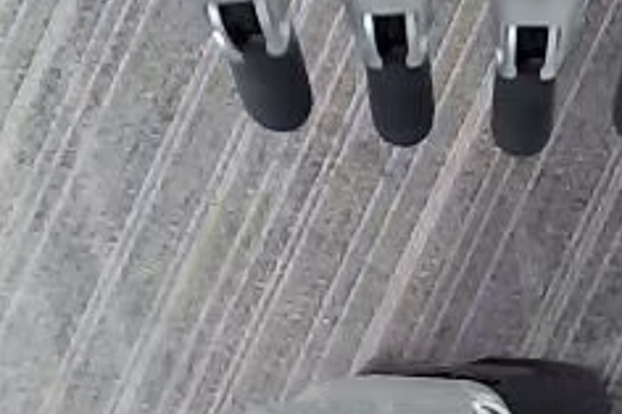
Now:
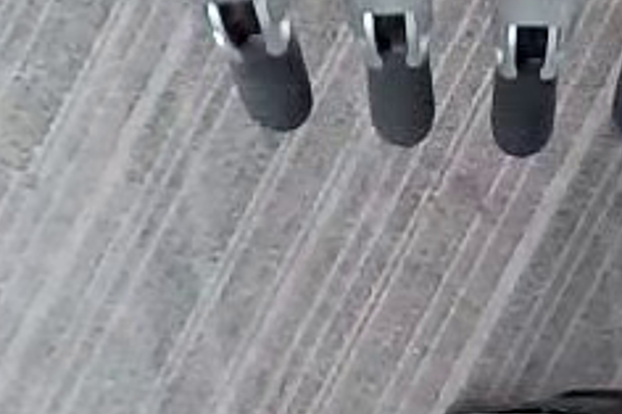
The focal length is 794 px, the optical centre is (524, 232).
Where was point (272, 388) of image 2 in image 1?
[180, 368]
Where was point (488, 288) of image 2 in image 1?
[395, 254]
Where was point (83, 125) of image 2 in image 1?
out of view
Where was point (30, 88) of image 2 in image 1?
out of view
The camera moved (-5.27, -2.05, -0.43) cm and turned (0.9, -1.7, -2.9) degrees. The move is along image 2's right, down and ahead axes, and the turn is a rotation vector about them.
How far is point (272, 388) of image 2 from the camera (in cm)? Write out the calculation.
Same point in image 1: (180, 368)
Lens distortion: small
Corrected for the turn = (180, 368) rotated by (-0.9, 1.7, 2.9) degrees = (200, 362)
Shift in x = 200 - 272 = -72 px
Pixels from centre = 200 - 524 = -324 px
Depth = (focal length × move right - pixels from centre × move ahead) / shift = (794 × (-5.27) - (-324) × (-0.43)) / (-72) = (-4184.38 - 139.32) / (-72) = -4323.7 / (-72) = 60.1 cm
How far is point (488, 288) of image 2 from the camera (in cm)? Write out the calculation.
Same point in image 1: (395, 254)
Lens distortion: small
Corrected for the turn = (395, 254) rotated by (-0.9, 1.7, 2.9) degrees = (418, 260)
Shift in x = 418 - 488 = -70 px
Pixels from centre = 418 - 524 = -106 px
Depth = (focal length × move right - pixels from centre × move ahead) / shift = (794 × (-5.27) - (-106) × (-0.43)) / (-70) = (-4184.38 - 45.58) / (-70) = -4229.96 / (-70) = 60.4 cm
